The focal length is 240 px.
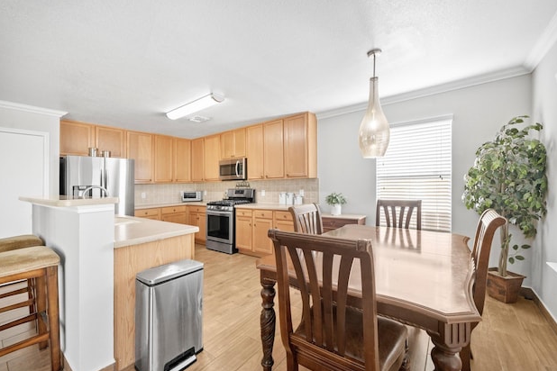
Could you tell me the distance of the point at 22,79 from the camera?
2.51 meters

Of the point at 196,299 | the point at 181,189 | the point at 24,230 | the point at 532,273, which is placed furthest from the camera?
the point at 181,189

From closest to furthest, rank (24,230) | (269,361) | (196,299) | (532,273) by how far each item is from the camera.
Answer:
(269,361), (196,299), (532,273), (24,230)

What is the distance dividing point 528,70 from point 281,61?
2.59m

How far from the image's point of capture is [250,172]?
4.58m

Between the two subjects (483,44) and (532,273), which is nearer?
(483,44)

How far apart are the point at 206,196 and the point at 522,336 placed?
5662 mm

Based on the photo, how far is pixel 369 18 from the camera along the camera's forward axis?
1652 millimetres

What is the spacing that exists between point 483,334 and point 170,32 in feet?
11.3

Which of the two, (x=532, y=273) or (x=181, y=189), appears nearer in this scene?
(x=532, y=273)

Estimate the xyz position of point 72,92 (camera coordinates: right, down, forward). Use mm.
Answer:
(-2489, -1130, 2852)

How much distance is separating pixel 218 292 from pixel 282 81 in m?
2.53

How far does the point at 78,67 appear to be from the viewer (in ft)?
7.53

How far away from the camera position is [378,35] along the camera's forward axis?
1845mm

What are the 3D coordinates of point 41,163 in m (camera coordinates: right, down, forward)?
(-3.43, -0.32, 3.43)

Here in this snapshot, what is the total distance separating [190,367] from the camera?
162 centimetres

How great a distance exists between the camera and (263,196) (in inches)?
192

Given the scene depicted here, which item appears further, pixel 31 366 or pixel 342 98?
pixel 342 98

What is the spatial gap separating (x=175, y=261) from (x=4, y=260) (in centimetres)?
92

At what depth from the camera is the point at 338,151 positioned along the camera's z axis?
3825 mm

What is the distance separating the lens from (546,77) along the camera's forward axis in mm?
2127

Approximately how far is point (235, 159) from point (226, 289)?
8.68 feet

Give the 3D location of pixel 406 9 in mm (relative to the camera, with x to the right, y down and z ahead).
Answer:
(859, -1188, 1575)
